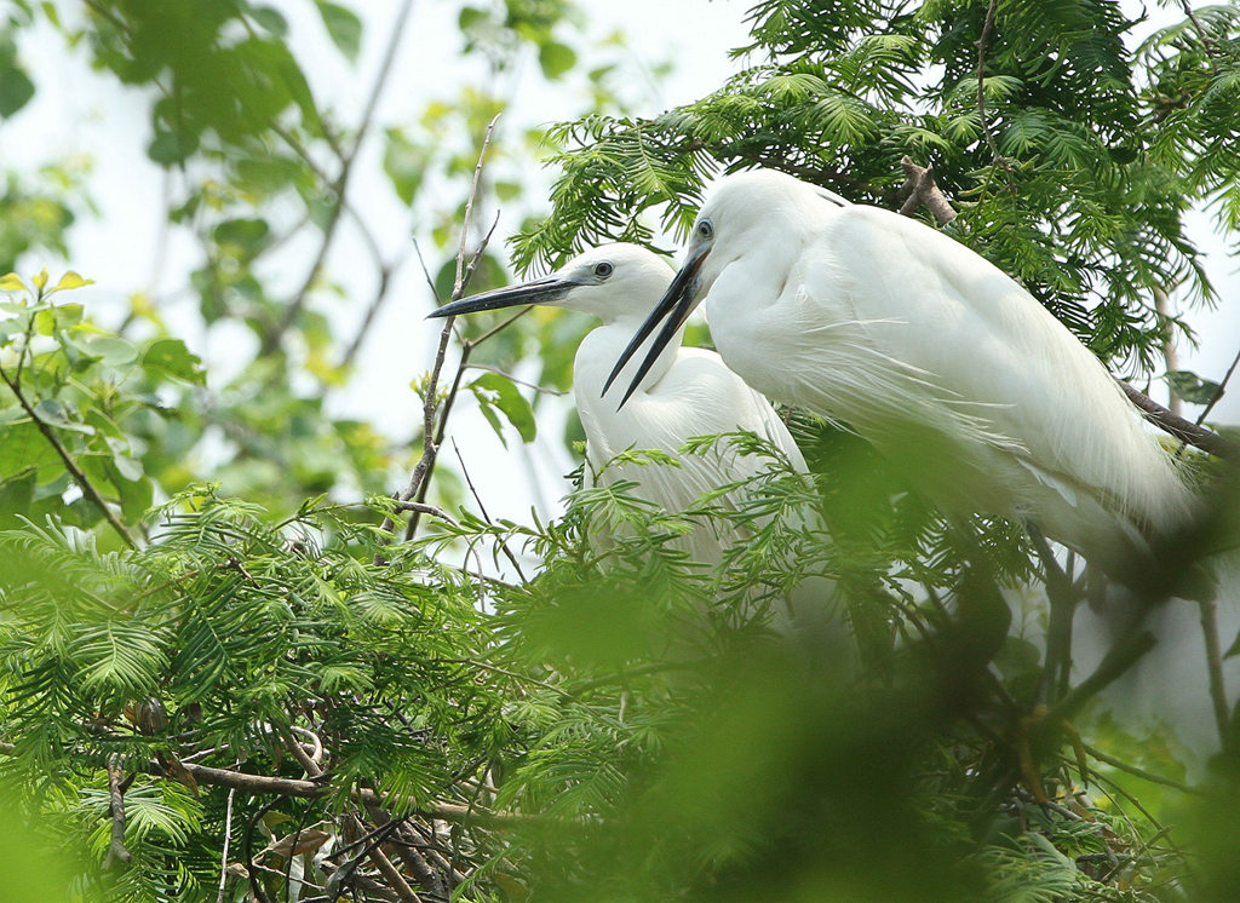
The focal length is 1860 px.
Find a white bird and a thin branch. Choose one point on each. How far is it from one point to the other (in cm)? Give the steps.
White bird: at (920, 363), depth: about 113.8 cm
Thin branch: at (442, 354), depth: about 119.3 cm
Gap in the image plane: about 29.8 cm
Depth gap = 119.3 - 113.8 = 5.5 cm
Straight-line distance = sqrt(gap in the image plane^2 + depth gap^2) = sqrt(29.8^2 + 5.5^2) = 30.3 cm
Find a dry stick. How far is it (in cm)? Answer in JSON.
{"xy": [325, 788], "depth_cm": 94.1}
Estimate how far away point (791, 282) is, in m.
1.178
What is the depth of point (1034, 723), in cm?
54.4
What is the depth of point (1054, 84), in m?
1.245
